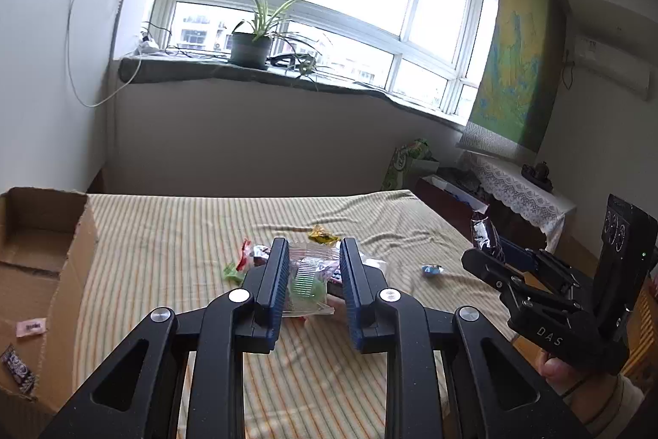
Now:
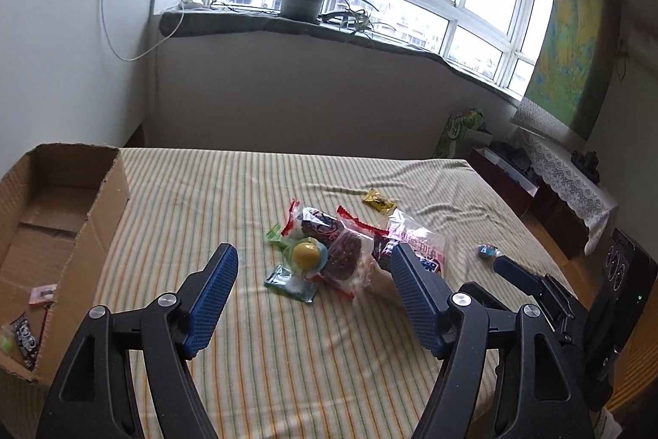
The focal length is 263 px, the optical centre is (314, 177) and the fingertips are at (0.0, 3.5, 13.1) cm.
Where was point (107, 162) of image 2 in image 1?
[78, 207]
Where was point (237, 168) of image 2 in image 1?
[194, 213]
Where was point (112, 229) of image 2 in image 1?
[86, 269]
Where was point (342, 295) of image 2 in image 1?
[294, 319]
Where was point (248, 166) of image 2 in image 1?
[204, 211]
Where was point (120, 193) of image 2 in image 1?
[90, 236]
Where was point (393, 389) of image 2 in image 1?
[351, 395]
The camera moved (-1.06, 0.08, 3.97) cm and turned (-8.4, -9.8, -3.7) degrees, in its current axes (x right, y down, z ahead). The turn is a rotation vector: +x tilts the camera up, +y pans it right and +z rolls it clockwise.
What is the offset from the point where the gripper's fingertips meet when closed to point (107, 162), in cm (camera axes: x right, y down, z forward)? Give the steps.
Match in image 1: (78, 207)
Lens distortion: too large to triangulate
Estimated depth ≈ 23.1 cm
Right of the camera ≈ -23.6 cm
Down from the camera ≈ -1.8 cm
From the fingertips = (right, down, depth) - fingertips = (-23.6, -1.8, 23.1) - (0.0, 3.5, 13.1) = (-23.6, -5.3, 10.0) cm
Between the fingers? no
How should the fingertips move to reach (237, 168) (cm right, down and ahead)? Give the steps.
Match in image 1: (194, 213)
Lens distortion: small
Corrected for the turn = (194, 213) rotated by (8.4, 9.8, 3.7) degrees = (245, 167)
Parallax in x = 245 - 237 = 8 px, too small to triangulate
Estimated depth ≈ 35.2 cm
Right of the camera ≈ -10.6 cm
Down from the camera ≈ -1.3 cm
From the fingertips = (right, down, depth) - fingertips = (-10.6, -1.3, 35.2) - (0.0, 3.5, 13.1) = (-10.6, -4.8, 22.1) cm
Between the fingers? no
